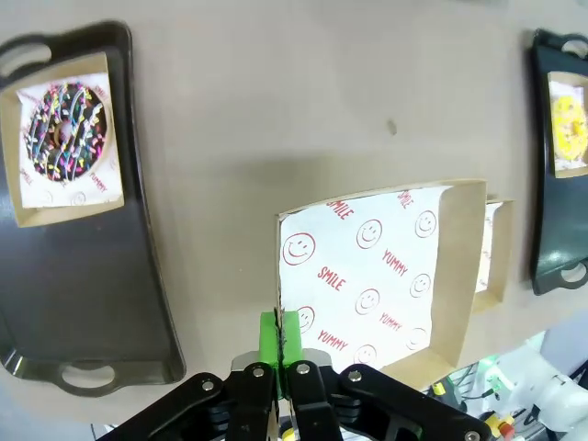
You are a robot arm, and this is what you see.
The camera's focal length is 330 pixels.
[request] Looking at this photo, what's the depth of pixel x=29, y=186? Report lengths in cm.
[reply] 26.7
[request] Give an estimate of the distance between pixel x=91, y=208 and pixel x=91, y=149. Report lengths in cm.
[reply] 5.9
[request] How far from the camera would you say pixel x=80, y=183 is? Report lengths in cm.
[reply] 28.7
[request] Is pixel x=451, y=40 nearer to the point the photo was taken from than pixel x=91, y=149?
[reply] Nope.
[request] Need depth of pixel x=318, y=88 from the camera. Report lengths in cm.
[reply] 30.7
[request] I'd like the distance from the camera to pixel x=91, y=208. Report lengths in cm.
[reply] 27.6
